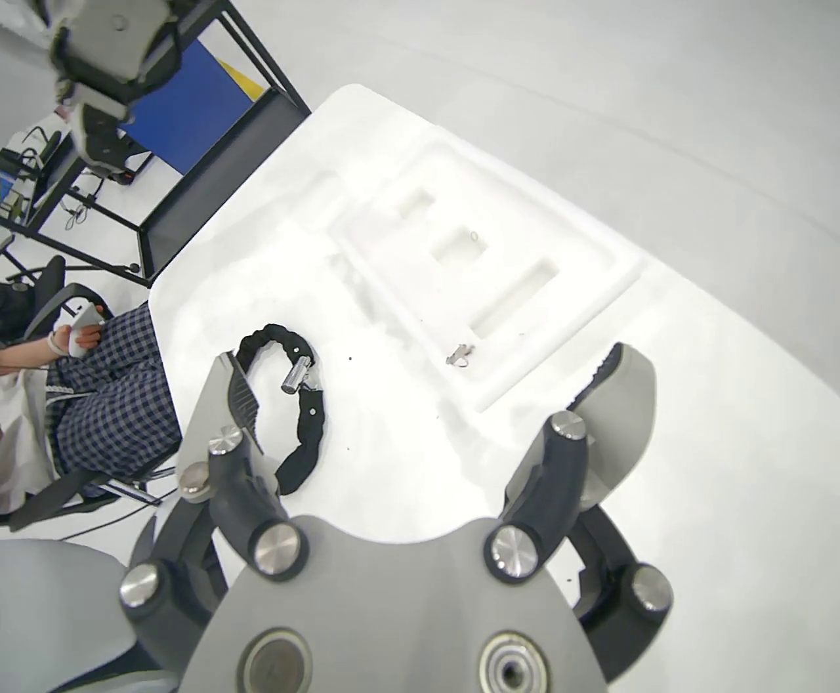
### How much is the width of the white foam tray (centimetres)? Digits only.
20.5

### What is the distance between the camera and the white foam tray (centimetres)? Digits only.
33.2

